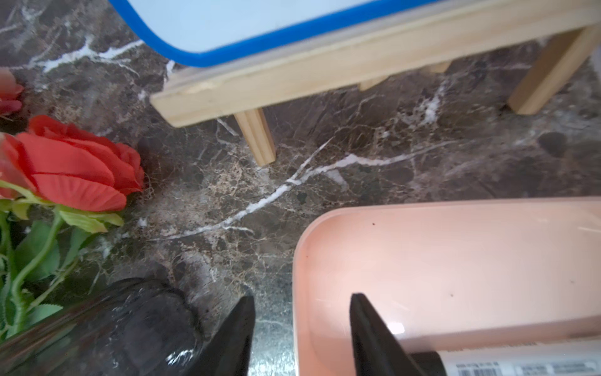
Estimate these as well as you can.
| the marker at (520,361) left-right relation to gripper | right |
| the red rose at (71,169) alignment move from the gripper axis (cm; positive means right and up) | [-15.3, 3.6] |
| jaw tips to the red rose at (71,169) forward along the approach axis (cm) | 6.7 |
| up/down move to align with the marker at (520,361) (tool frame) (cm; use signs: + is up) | -4.2 |
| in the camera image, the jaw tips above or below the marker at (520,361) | above |
